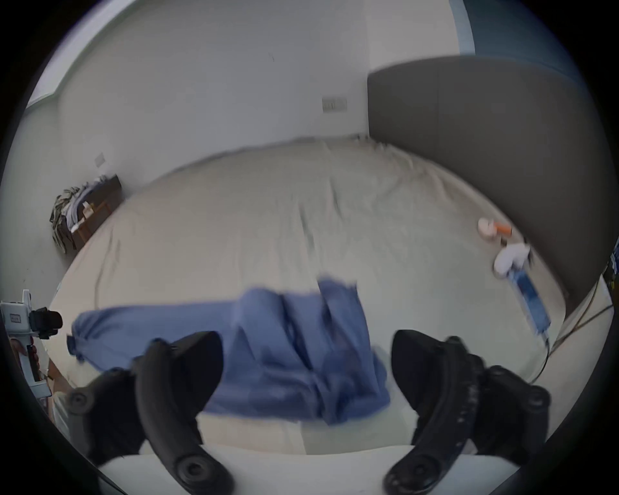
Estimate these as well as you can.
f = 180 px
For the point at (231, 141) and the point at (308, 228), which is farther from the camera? the point at (231, 141)
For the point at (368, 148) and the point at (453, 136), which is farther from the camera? the point at (368, 148)
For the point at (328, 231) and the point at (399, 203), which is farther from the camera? the point at (399, 203)
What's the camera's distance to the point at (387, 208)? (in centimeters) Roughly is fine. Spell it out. forty-one centimetres
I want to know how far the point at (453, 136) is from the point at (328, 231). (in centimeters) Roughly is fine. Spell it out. sixty-two centimetres
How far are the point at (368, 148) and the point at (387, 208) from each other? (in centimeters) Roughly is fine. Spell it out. sixty-eight centimetres
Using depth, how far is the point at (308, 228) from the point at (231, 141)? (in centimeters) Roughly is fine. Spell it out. one hundred eighteen centimetres
